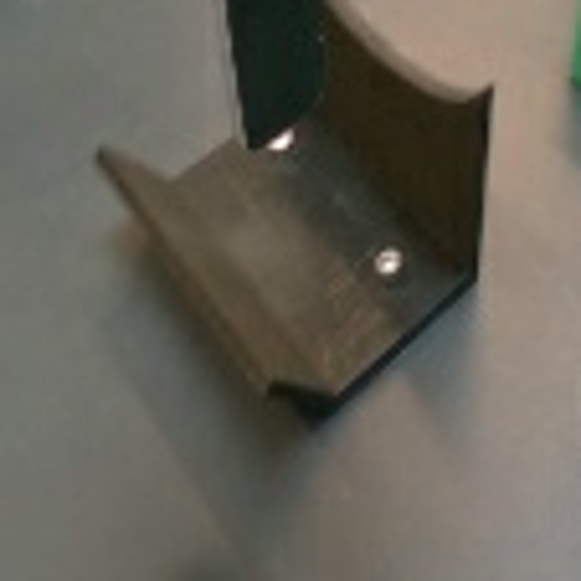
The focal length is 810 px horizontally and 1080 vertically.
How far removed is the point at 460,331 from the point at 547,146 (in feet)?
0.310

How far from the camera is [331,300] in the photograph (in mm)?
331

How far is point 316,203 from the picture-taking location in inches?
14.19

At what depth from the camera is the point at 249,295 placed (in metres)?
0.329

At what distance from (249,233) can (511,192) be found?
0.387 ft

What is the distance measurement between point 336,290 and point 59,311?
11.8 cm

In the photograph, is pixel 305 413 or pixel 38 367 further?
pixel 38 367

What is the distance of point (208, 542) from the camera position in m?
0.289

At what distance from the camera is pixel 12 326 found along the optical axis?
0.352 meters

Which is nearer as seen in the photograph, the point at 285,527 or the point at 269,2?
the point at 269,2

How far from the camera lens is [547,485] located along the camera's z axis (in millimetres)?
283

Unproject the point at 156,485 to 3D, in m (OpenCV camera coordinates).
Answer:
(-0.049, 0.055, 0.304)

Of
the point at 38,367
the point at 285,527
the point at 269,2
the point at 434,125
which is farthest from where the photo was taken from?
the point at 38,367

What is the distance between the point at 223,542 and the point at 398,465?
0.067 metres

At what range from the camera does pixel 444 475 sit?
290 millimetres

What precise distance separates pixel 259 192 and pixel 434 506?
5.47 inches

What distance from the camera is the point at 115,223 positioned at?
376 millimetres

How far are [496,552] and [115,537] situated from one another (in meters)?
0.137

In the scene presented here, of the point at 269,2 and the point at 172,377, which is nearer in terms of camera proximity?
the point at 269,2

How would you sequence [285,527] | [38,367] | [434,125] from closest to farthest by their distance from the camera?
1. [285,527]
2. [434,125]
3. [38,367]

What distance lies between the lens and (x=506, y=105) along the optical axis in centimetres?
38.9

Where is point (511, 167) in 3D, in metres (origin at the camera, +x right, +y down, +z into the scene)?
(0.102, -0.043, 0.368)

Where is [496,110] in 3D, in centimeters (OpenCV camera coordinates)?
(10.0, -6.5, 38.8)
